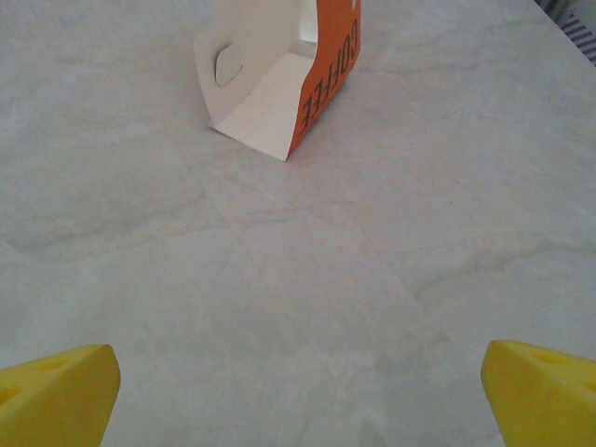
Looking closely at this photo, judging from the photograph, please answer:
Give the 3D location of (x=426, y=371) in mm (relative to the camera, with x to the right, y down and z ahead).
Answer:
(56, 61, 153)

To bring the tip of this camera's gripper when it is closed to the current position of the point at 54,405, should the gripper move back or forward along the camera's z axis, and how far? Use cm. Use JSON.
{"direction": "back", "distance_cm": 2.2}

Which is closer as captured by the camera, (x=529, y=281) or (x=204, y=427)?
(x=204, y=427)

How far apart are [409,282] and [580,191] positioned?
0.136 meters

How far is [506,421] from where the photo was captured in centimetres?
8.5

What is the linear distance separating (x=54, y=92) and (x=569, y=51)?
40.9 centimetres

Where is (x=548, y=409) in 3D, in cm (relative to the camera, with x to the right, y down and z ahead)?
(5.0, 3.6, 7.1)

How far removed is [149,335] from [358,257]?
0.102m

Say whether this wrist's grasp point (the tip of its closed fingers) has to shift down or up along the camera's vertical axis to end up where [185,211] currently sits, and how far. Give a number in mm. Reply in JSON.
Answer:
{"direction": "up", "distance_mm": 42}

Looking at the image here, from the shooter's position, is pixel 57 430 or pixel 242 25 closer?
pixel 57 430

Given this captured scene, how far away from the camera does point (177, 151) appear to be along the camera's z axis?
0.701ft

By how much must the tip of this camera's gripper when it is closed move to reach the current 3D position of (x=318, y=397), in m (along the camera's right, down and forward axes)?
(0.009, 0.033, 0.051)

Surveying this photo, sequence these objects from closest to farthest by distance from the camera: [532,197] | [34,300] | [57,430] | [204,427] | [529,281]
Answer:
[57,430] → [204,427] → [34,300] → [529,281] → [532,197]

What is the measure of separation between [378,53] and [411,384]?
0.813 feet

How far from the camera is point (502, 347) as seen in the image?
8.6 cm

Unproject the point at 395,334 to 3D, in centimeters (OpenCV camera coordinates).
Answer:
(4.5, 4.8, 16.1)

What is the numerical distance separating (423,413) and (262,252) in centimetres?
9.7

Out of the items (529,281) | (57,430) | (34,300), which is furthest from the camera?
(529,281)

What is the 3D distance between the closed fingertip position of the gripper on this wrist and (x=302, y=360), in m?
0.062

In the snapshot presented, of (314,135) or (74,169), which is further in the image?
(314,135)

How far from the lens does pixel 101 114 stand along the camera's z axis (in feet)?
0.745

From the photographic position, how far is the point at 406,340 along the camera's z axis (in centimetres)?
16.0

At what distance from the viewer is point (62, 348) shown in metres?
0.147

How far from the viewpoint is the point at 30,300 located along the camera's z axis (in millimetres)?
157

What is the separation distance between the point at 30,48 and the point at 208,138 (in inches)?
6.33

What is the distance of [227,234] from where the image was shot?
7.24 inches

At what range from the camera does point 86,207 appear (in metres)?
0.187
